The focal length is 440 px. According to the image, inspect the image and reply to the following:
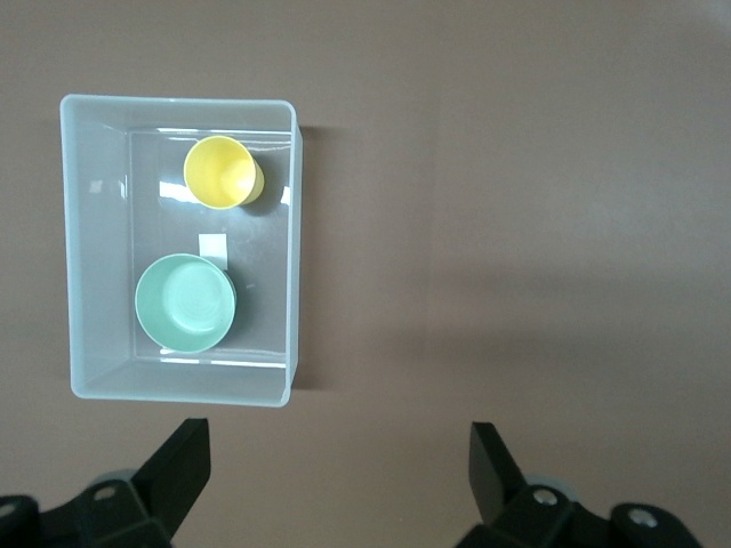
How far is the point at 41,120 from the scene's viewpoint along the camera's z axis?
21.43 inches

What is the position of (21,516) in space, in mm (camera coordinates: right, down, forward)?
(-75, 51, 95)

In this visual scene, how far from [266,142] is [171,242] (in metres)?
0.176

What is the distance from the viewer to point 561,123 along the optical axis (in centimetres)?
53.7

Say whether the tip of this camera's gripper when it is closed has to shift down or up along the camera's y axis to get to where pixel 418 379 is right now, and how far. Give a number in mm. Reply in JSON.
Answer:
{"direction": "down", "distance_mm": 68}

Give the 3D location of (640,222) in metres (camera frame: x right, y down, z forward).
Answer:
(0.338, -0.071, 0.547)

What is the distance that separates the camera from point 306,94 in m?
0.538

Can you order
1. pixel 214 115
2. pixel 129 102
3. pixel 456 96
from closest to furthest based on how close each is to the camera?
pixel 129 102 → pixel 214 115 → pixel 456 96

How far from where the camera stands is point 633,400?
0.573m

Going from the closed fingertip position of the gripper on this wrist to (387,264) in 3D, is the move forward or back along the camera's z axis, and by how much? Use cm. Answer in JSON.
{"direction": "forward", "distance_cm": 39.4}

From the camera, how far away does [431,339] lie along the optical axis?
568mm

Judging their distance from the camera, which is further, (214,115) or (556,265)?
(556,265)

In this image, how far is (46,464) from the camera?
0.593 meters

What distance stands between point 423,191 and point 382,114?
10.6 centimetres

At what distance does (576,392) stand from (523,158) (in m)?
0.308

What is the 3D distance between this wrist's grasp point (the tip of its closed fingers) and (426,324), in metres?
0.410

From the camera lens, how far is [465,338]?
0.567 metres

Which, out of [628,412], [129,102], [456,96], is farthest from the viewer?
[628,412]

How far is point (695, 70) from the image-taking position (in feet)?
1.731

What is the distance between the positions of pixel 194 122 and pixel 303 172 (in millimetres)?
137

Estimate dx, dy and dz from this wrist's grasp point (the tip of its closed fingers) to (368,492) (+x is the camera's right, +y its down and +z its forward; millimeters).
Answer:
(9, 225, 428)

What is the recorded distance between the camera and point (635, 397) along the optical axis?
0.572 metres

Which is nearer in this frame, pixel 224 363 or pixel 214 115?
pixel 214 115

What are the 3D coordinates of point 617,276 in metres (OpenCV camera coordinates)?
(0.313, -0.003, 0.555)

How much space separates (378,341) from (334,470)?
0.187m

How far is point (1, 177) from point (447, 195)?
1.834 ft
